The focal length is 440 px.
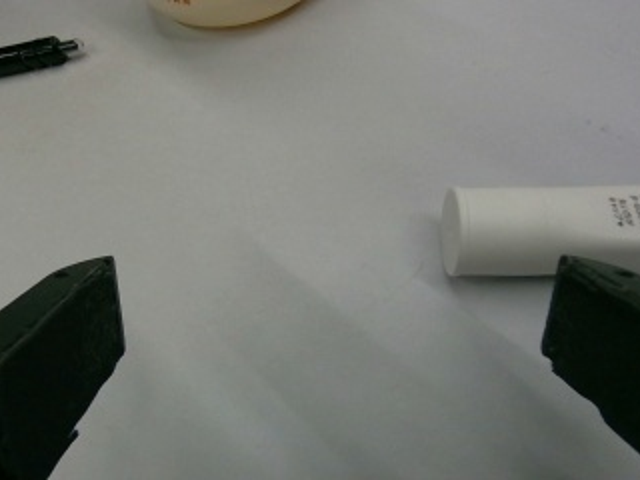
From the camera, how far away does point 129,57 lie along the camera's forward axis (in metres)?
0.197

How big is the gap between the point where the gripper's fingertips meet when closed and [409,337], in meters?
0.033

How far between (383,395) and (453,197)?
0.184 feet

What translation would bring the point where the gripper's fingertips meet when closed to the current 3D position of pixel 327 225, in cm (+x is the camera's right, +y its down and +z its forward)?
(0.1, -1.1, 3.0)

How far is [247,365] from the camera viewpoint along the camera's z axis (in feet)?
0.402

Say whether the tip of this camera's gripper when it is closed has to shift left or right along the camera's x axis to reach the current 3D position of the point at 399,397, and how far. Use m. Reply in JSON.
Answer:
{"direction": "right", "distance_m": 0.019}

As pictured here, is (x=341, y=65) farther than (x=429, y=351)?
Yes

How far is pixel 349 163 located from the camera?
15.4 cm

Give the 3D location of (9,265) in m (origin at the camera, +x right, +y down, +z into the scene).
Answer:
(-0.111, 0.009, 0.147)

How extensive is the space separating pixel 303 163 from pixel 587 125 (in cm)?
9.7

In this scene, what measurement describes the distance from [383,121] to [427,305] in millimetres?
72

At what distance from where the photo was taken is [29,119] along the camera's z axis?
0.602 feet

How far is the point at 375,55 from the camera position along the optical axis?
0.180 meters

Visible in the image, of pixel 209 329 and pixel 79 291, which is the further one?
pixel 209 329

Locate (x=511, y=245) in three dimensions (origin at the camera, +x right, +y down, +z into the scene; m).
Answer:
(0.048, 0.001, 0.113)

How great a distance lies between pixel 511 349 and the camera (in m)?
0.119

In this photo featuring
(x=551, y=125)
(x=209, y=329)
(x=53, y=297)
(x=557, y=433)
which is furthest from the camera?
(x=551, y=125)

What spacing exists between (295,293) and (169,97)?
10.7cm

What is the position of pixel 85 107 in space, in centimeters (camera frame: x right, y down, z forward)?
(-10.3, -5.8, 18.3)

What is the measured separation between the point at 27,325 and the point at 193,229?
0.287ft

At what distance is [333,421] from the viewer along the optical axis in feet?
0.373

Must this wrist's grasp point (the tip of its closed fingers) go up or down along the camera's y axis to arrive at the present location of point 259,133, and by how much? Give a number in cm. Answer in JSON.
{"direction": "up", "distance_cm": 4.7}

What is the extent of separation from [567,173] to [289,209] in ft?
0.296

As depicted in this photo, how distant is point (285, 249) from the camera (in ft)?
0.458

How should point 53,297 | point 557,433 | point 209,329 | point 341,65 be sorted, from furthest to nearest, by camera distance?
point 341,65, point 209,329, point 557,433, point 53,297

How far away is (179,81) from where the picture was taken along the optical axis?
0.185 metres

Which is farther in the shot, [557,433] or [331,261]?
[331,261]
